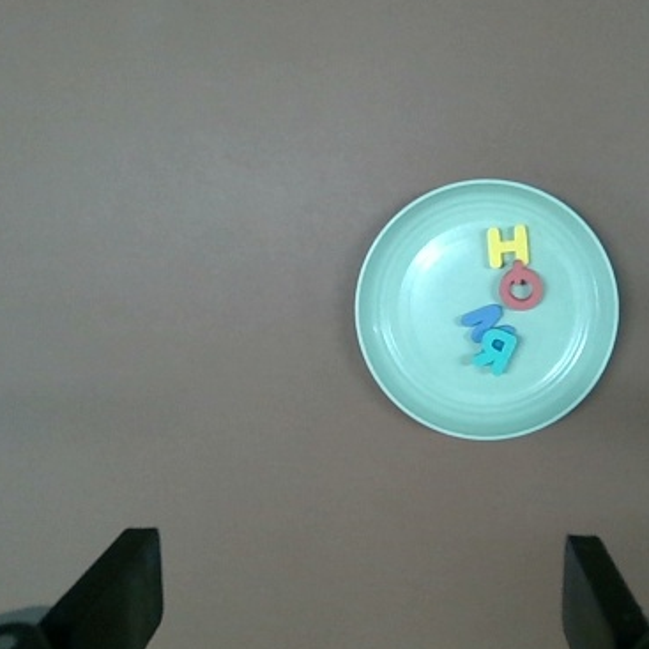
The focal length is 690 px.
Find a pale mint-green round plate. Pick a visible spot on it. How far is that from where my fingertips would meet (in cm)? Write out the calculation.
Where the fingertips would meet: pixel (363, 569), depth ≈ 16.4 cm
Pale mint-green round plate: pixel (427, 274), depth ≈ 54.5 cm
Forward = object depth - fingertip depth = 54.5 - 16.4 = 38.1 cm
Right of the fingertips ≈ 2.6 cm
Down from the fingertips ≈ -9.0 cm
Distance = sqrt(forward^2 + right^2 + down^2) = sqrt(38.1^2 + 2.6^2 + (-9.0)^2) = 39.2 cm
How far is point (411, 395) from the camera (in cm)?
54.3
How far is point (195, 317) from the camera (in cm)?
57.3
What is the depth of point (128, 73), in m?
0.560
